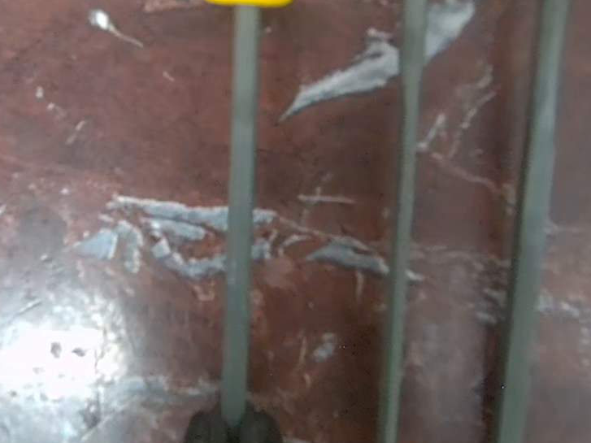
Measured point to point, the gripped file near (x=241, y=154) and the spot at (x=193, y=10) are 2.4 centimeters apart.
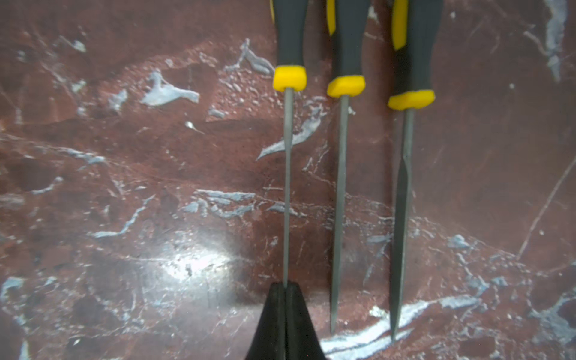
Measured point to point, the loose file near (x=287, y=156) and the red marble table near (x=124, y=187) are 8.0 centimeters apart.
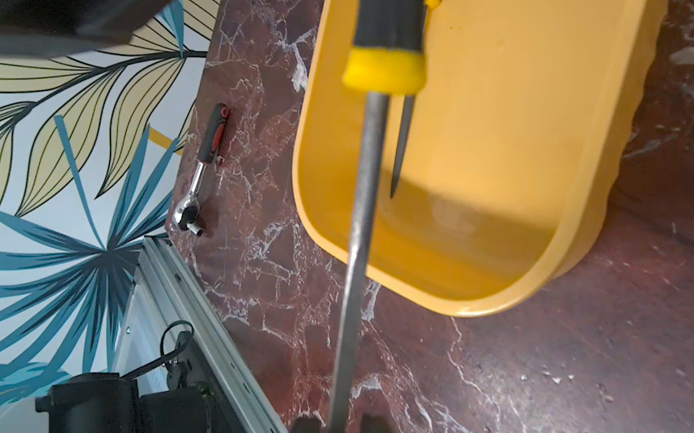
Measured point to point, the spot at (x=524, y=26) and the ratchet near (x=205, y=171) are 38.8 centimeters apart.
